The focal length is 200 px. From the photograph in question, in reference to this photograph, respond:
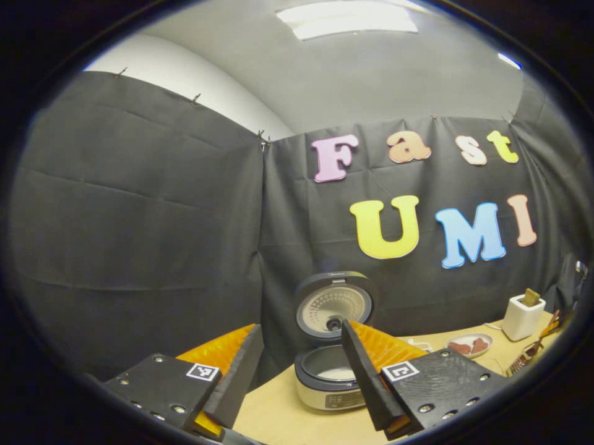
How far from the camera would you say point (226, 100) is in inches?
73.10

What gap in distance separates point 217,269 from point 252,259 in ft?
0.855

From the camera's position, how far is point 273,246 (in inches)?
45.69

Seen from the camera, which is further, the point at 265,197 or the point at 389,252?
the point at 265,197

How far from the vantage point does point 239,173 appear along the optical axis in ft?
3.973

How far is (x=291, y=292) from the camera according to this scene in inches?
40.70

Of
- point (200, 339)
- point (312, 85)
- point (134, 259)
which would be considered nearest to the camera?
point (134, 259)

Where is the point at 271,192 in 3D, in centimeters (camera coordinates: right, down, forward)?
(-17.3, -22.9, 130.8)

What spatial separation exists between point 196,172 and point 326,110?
2.584 metres

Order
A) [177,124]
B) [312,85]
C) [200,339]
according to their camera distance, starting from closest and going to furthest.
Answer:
1. [200,339]
2. [177,124]
3. [312,85]

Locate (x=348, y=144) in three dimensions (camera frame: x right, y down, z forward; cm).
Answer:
(34.0, -58.8, 119.3)

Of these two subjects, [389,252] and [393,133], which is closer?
[389,252]

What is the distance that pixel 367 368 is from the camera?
7.5cm

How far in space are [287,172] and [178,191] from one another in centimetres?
75.5

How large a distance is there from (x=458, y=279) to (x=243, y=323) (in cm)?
114.8

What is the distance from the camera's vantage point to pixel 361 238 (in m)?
0.971

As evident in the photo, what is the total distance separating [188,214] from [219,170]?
386mm

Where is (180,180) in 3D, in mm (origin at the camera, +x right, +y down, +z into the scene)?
(-559, -229, 816)

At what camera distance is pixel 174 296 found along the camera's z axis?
0.645m

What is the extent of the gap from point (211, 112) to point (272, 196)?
824 millimetres

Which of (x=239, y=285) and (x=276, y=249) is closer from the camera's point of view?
(x=239, y=285)

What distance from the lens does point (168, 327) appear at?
564mm

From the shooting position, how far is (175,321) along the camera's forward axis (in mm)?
603
